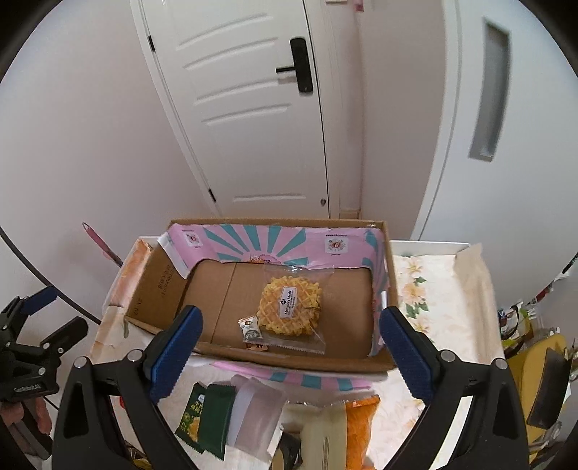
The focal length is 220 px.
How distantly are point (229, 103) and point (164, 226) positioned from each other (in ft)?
2.37

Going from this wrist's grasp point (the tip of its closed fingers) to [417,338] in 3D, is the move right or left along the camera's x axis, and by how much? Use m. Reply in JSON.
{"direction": "right", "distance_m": 0.051}

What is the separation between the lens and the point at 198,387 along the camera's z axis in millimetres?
234

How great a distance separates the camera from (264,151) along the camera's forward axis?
109.4 centimetres

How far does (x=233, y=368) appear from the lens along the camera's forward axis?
25.2cm

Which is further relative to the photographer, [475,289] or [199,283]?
[199,283]

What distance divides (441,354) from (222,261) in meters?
0.34

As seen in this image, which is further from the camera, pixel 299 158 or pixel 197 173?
pixel 197 173

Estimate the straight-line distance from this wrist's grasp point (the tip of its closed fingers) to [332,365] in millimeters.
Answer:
77

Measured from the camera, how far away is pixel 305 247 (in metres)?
0.30

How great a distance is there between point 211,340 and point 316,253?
0.644 ft

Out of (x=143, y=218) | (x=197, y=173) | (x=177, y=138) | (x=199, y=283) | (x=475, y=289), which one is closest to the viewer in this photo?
(x=475, y=289)

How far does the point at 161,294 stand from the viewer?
0.939 feet

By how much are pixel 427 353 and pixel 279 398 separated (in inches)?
9.07

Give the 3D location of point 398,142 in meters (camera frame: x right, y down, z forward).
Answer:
(0.219, -0.208, 0.372)

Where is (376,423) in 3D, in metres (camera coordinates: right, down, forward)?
(0.105, 0.211, 0.186)

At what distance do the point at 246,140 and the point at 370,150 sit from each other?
64.5 centimetres

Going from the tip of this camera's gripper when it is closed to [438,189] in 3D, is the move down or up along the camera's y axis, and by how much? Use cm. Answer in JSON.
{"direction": "up", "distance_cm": 11.7}

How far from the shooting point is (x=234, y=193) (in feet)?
4.49

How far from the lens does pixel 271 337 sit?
0.27 metres

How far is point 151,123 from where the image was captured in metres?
0.84

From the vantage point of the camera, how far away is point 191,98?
2.835 feet

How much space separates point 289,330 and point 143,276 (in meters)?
0.21

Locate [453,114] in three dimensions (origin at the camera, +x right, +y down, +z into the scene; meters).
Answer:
(0.187, -0.151, 0.166)

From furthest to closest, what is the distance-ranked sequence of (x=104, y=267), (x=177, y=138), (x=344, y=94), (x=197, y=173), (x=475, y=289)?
(x=197, y=173), (x=177, y=138), (x=344, y=94), (x=104, y=267), (x=475, y=289)

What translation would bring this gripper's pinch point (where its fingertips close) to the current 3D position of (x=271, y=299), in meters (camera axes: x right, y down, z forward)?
(-0.026, 0.034, 0.161)
